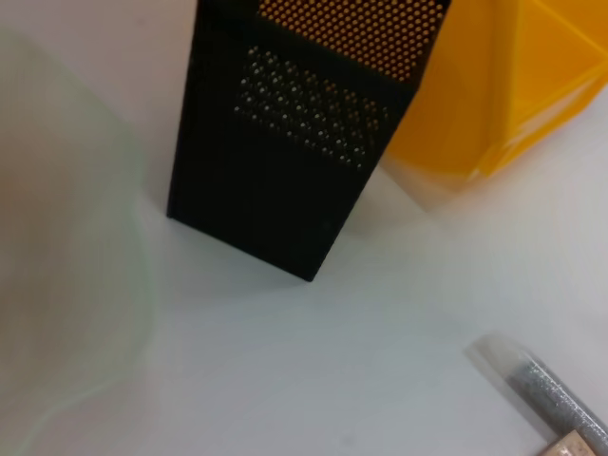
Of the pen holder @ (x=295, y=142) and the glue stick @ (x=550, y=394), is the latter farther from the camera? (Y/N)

Y

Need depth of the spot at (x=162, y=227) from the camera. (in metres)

roughly 0.252 m

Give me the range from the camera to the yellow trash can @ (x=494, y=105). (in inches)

roughly 9.6 in

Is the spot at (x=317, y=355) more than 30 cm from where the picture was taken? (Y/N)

N

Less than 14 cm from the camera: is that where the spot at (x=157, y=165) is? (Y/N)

N

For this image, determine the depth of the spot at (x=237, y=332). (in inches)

roughly 9.2 in

